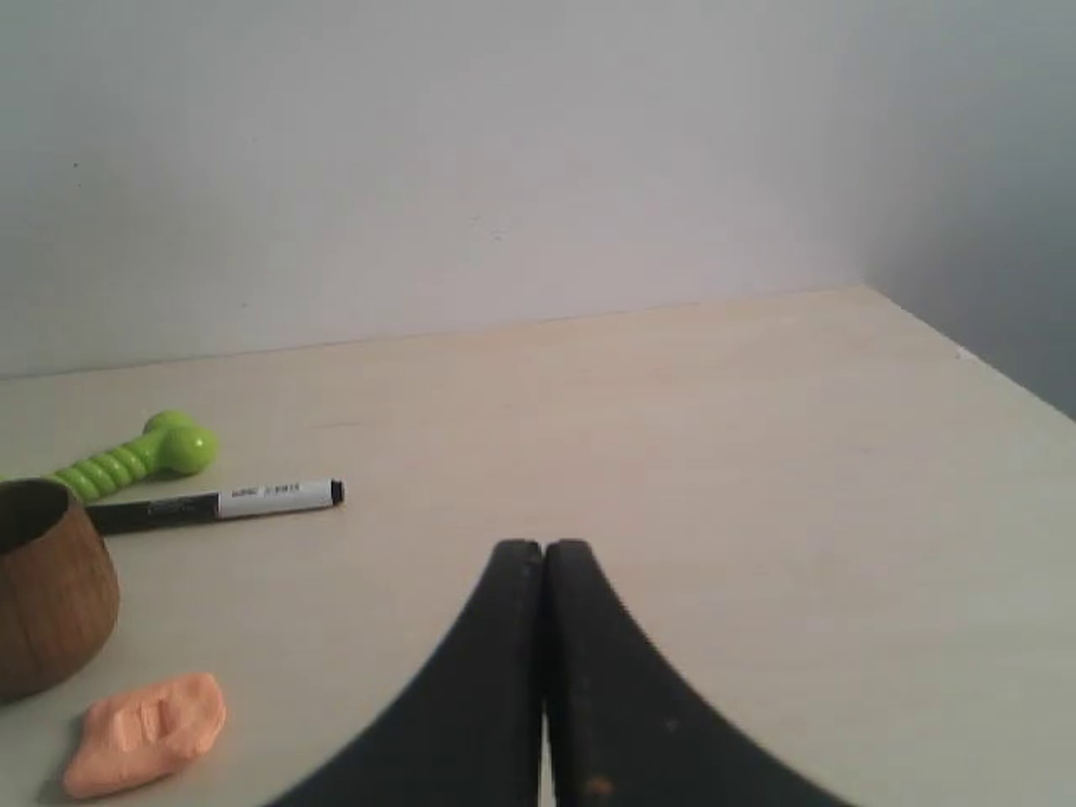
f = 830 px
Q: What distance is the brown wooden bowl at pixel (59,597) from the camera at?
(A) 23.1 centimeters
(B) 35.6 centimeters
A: B
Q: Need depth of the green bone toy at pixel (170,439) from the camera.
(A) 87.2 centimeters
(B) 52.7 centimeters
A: B
